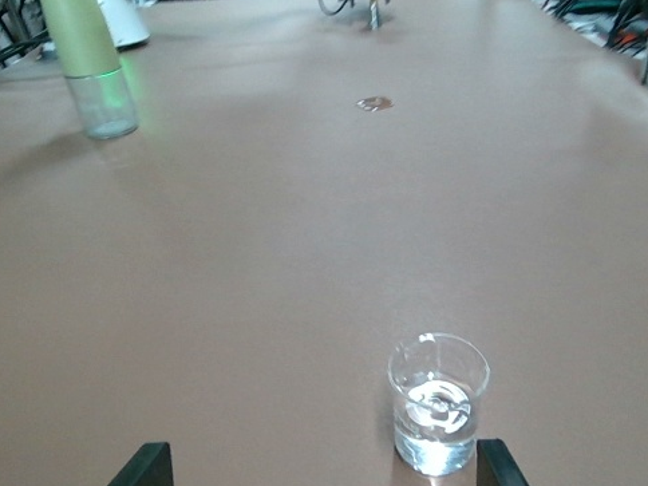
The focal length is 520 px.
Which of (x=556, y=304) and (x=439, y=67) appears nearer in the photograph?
(x=556, y=304)

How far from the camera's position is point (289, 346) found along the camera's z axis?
1.183 ft

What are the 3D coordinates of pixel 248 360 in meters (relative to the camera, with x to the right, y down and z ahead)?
(-0.050, 0.080, 0.352)

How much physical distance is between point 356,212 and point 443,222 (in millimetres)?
85

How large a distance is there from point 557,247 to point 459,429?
23.5 centimetres

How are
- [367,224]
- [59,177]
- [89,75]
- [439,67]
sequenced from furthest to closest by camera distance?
1. [439,67]
2. [89,75]
3. [59,177]
4. [367,224]

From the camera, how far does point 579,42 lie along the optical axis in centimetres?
97.7

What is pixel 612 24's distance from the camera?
0.999 metres

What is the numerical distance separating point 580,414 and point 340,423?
0.140 metres

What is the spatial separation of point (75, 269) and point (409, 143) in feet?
1.277

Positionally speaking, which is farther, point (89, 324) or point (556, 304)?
point (89, 324)

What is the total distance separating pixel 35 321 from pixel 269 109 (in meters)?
0.479

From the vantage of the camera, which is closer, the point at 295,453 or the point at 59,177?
the point at 295,453

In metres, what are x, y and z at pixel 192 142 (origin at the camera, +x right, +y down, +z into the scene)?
(-0.172, -0.132, 0.701)

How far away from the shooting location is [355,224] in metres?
0.488

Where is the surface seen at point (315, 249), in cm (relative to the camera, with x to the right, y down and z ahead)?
(-0.7, 0.6, 45.7)

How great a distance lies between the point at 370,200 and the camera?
523mm

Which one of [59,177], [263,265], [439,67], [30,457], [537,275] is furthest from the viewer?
[439,67]

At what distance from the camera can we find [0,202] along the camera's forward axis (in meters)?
0.595

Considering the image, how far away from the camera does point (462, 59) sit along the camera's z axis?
0.933m

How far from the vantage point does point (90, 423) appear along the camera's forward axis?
0.322 m

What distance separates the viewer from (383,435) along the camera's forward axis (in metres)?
0.291

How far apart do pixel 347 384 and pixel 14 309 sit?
282 millimetres
